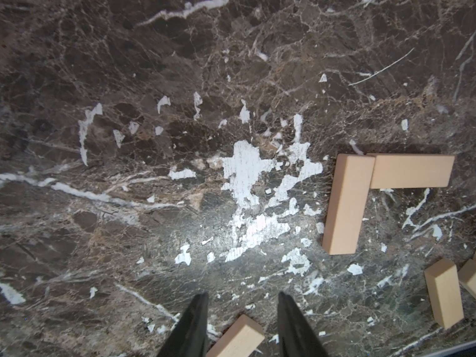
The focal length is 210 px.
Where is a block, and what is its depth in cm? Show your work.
Pixel: (353, 172)
Opposite edges: (339, 254), (356, 155)
Apparent size = √((356 − 339)² + (254 − 155)²) = 100 px
True size ≈ 8.8 cm
Depth = focal length × true size / apparent size = 210 × 8.8 / 100 = 18.5 cm
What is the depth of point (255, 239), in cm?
19.8
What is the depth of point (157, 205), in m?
0.172
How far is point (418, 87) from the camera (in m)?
0.192
